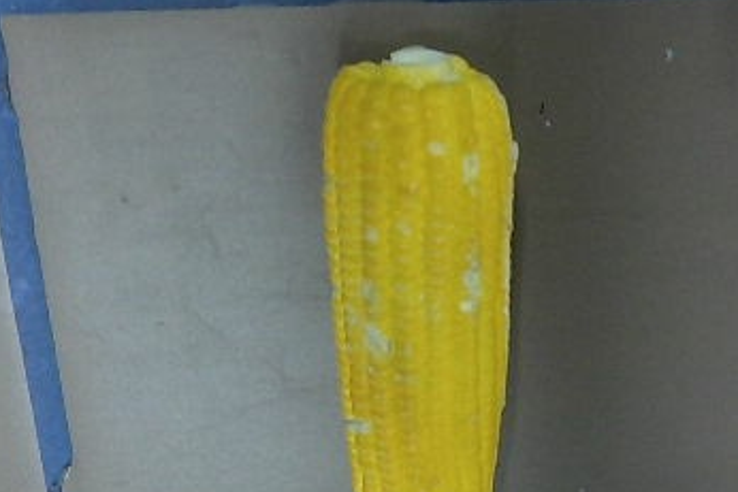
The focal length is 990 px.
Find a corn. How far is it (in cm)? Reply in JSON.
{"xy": [416, 124], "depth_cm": 23.9}
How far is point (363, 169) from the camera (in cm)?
24.3
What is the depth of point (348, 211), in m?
0.250
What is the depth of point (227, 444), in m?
0.316
